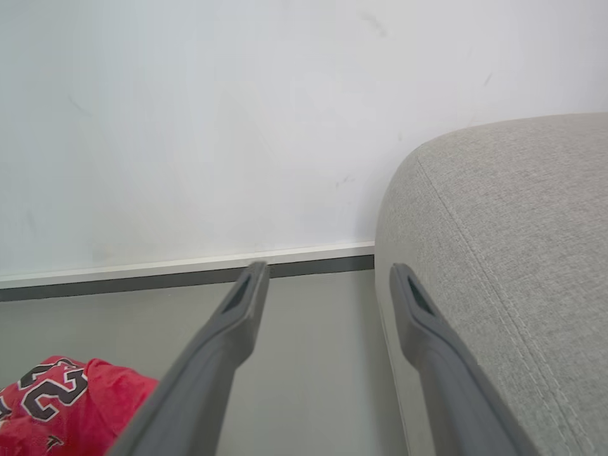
Query: Point (x=554, y=424) — depth? No need to be exact.
Result: 5 in
Query: What distance is the seat located at (x=595, y=254) from the camera at? No need to be exact.
Result: 6 in
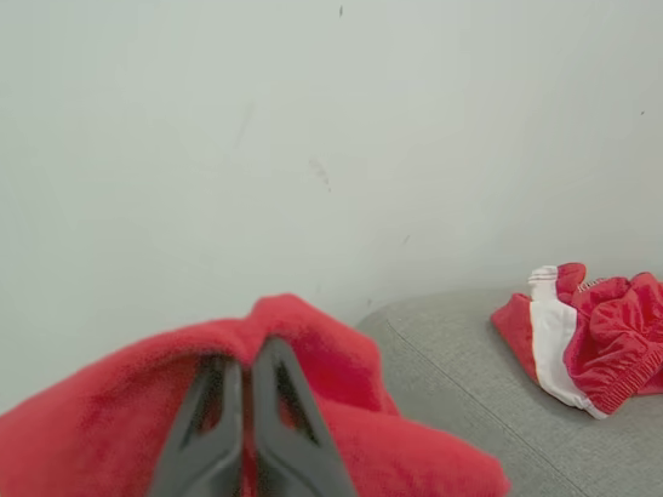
Query: Point (x=43, y=109) — depth? No need to be exact.
Result: 20 in
Query: What distance is point (x=49, y=245) from the camera at? No need to be exact.
Result: 21 in
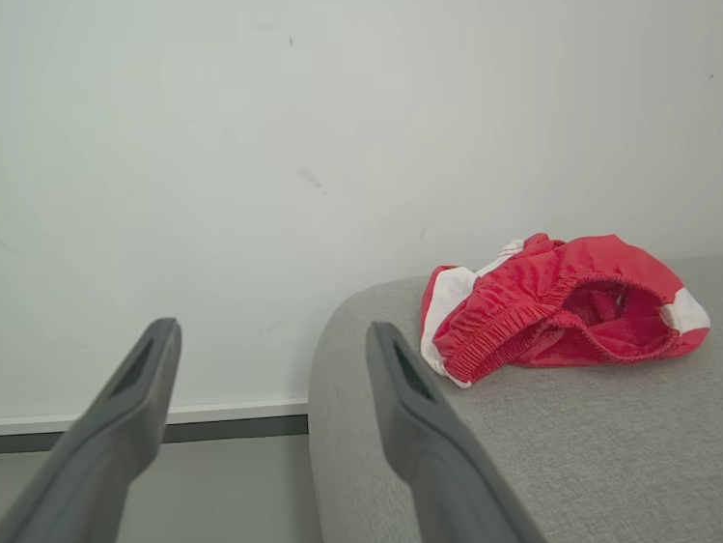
Query: Point (x=152, y=341) — depth? No need to be exact.
Result: 4 in
Query: What distance is point (x=73, y=245) from the camera at? No need to be exact.
Result: 23 in
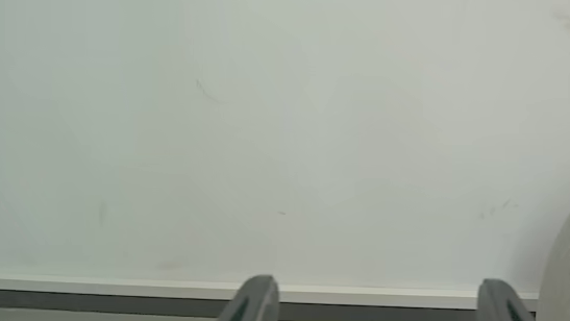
Query: Point (x=212, y=149) — depth? No need to be exact.
Result: 28 in
Query: What distance is point (x=476, y=267) from the camera at? No need to be exact.
Result: 26 in
